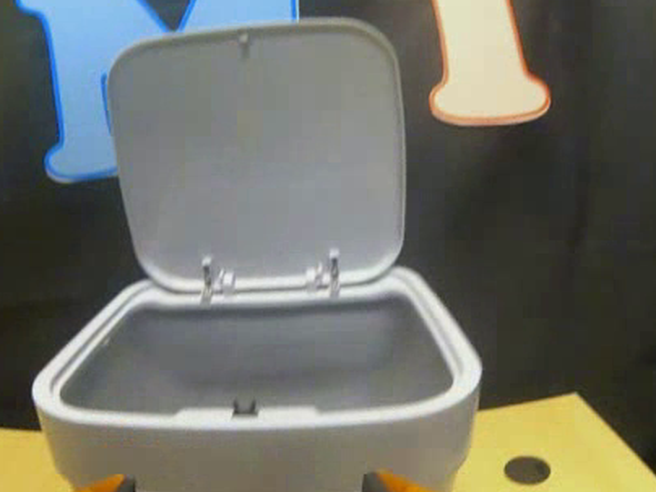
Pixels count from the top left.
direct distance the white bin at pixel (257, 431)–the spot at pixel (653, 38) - 30.3 inches
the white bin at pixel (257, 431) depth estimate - 6.8 inches
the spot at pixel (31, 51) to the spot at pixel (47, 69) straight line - 1.4 inches
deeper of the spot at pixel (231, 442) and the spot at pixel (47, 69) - The spot at pixel (47, 69)
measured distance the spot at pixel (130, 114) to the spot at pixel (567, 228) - 22.0 inches
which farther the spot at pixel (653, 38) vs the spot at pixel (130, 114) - The spot at pixel (653, 38)
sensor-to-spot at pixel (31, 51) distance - 19.3 inches
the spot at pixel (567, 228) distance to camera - 25.1 inches
